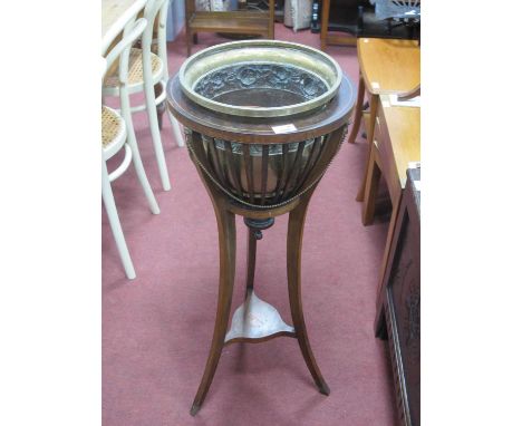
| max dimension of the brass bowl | 35 centimetres. |
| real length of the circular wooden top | 35 centimetres. |
